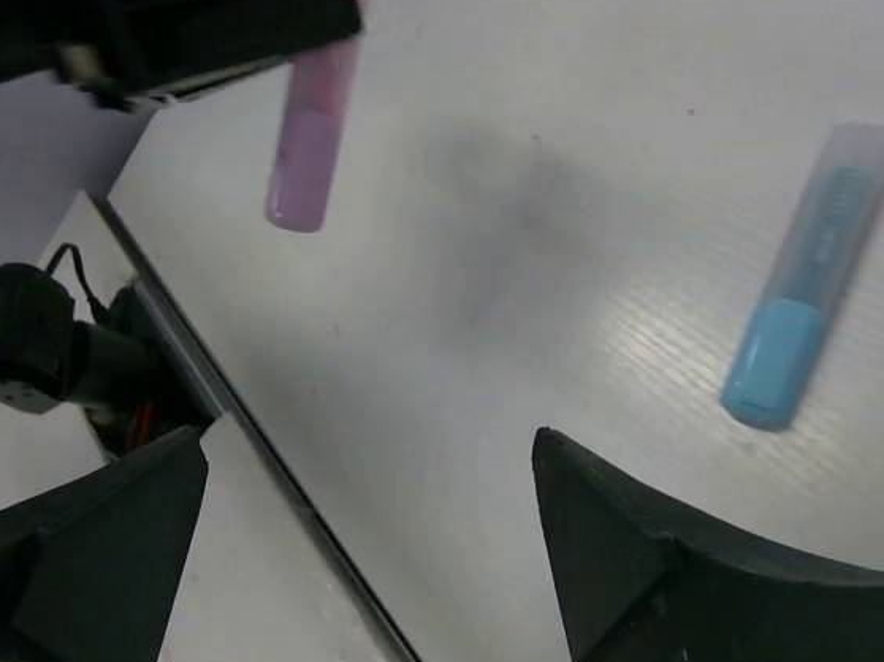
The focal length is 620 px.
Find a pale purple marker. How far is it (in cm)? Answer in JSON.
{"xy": [322, 72], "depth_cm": 23.2}
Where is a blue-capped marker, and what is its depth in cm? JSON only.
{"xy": [791, 322], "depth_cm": 23.2}
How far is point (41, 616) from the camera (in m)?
0.08
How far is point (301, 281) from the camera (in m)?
0.42
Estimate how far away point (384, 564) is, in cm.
32.4
